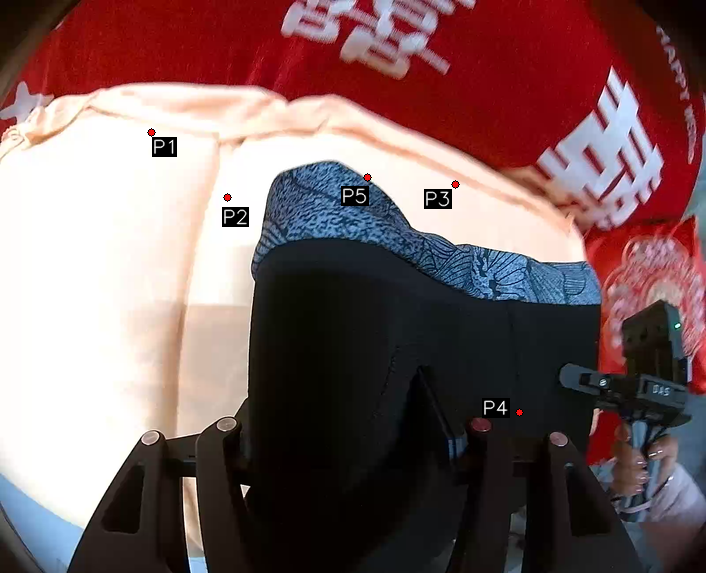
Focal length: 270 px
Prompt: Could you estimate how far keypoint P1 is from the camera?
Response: 0.171 m

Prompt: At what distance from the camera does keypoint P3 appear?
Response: 0.288 m

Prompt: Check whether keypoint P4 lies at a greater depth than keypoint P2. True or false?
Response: False

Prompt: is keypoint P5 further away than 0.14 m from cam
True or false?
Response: True

